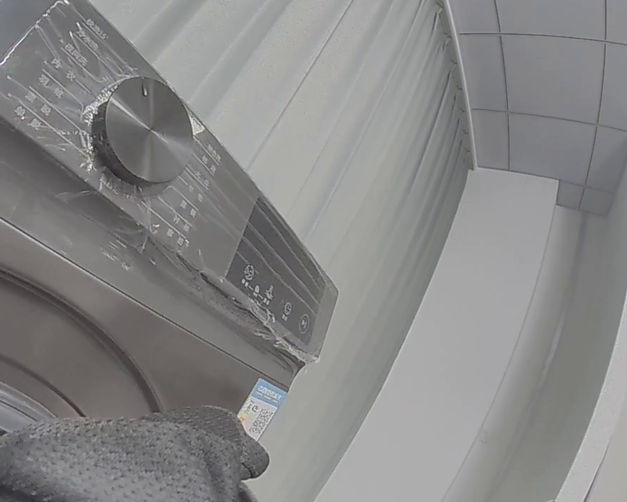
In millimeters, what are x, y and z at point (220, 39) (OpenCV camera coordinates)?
(-203, -534, 837)

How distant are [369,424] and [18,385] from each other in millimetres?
2440

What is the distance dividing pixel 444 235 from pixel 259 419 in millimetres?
2562

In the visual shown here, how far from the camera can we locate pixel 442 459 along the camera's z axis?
6.788 ft

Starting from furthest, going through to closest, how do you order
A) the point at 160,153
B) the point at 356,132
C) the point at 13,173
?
the point at 356,132, the point at 160,153, the point at 13,173

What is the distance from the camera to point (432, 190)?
2271 mm

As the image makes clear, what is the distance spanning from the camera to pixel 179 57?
2.496 ft

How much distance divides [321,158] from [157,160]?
43.99 inches

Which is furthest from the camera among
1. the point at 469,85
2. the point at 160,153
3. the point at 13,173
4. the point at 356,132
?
the point at 469,85

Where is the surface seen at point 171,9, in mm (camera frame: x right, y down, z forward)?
(-283, -561, 716)

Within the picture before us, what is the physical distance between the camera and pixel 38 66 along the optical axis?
13.0 cm

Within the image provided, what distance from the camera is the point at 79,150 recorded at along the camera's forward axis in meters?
0.152

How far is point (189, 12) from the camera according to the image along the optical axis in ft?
2.471

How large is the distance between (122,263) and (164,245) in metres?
0.028

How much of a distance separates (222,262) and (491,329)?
250.9 centimetres

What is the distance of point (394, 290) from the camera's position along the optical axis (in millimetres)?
2103

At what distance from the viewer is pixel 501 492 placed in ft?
6.388

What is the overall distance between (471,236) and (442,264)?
0.310 m

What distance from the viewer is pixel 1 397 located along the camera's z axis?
14.4 cm

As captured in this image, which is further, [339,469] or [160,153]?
[339,469]

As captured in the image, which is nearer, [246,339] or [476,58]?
[246,339]

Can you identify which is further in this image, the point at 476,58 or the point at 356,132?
the point at 476,58

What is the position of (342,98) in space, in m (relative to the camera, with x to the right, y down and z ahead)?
(0.121, -0.537, 1.297)
